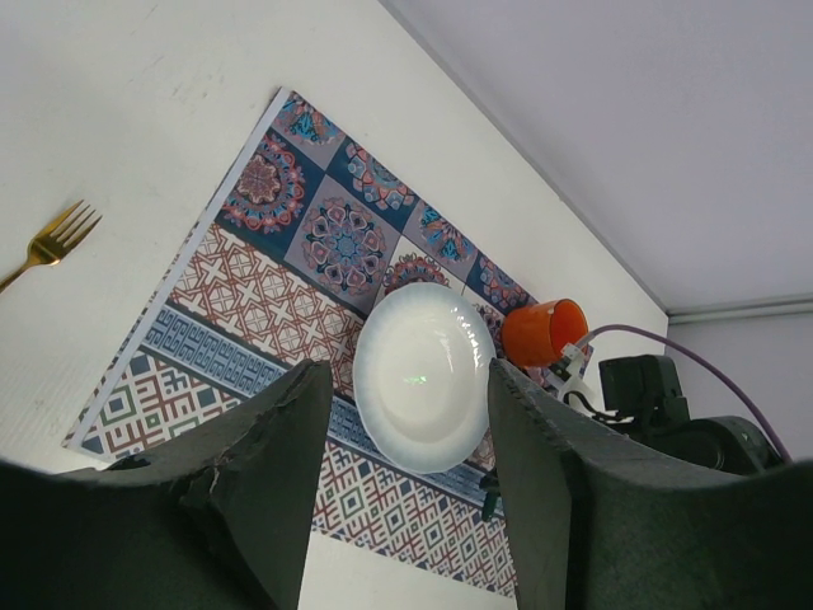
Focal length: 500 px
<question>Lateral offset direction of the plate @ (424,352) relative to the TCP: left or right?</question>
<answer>Hmm, right.</answer>
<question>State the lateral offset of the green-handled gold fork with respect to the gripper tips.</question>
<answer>27.7 centimeters left.</answer>
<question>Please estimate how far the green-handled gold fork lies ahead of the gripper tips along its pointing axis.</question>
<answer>Close to 19.7 centimeters.</answer>
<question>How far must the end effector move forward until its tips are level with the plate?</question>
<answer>Around 25.6 centimeters forward.</answer>
